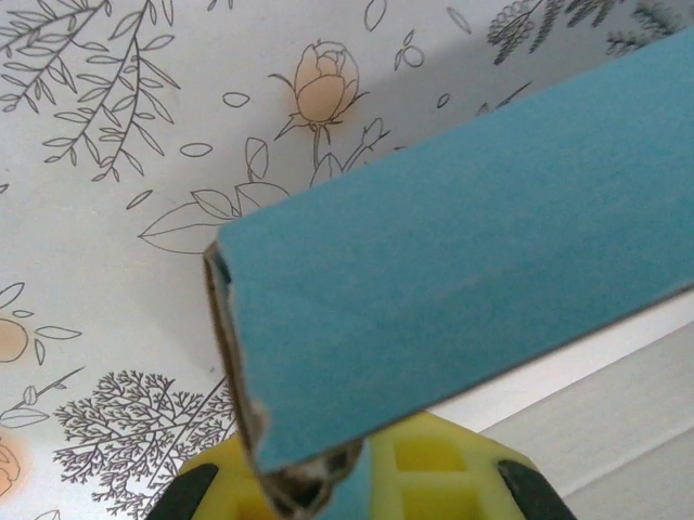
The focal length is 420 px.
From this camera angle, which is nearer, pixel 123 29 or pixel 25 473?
pixel 123 29

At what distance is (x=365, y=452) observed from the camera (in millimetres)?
65

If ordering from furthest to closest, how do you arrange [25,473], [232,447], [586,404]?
[586,404]
[25,473]
[232,447]

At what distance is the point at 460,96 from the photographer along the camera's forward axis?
0.367 ft

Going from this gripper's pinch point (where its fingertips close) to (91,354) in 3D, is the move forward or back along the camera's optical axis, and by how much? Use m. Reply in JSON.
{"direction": "forward", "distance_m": 0.021}

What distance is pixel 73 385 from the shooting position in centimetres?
11.7

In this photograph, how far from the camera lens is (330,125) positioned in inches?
4.25

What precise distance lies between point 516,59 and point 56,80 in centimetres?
11.2

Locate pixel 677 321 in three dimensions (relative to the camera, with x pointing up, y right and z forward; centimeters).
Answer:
(-2.2, 11.9, 15.2)

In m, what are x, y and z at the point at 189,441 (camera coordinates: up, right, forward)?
(-0.056, -0.050, 0.129)

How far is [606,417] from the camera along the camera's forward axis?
0.529ft

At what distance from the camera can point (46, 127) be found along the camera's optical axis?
0.315 ft

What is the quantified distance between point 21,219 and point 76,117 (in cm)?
2.9

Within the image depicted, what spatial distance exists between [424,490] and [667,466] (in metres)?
0.18

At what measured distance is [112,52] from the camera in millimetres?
94

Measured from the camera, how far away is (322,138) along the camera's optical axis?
10.9cm

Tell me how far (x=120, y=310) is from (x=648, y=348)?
0.18 m

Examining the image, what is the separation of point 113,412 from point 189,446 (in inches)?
0.98

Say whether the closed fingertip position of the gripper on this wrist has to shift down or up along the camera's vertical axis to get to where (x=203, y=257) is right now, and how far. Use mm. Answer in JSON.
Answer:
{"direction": "up", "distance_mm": 35}

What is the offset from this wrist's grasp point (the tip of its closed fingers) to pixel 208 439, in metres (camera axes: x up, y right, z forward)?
(-0.021, -0.046, 0.037)

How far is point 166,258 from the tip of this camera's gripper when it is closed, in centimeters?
6.3

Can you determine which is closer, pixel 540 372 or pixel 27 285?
pixel 27 285

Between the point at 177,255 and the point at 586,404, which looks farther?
the point at 586,404

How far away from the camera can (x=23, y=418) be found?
0.12 meters

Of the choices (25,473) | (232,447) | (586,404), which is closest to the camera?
(232,447)

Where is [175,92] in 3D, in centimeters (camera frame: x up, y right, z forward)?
(4.0, -4.1, 9.9)

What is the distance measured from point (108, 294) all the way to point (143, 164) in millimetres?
36
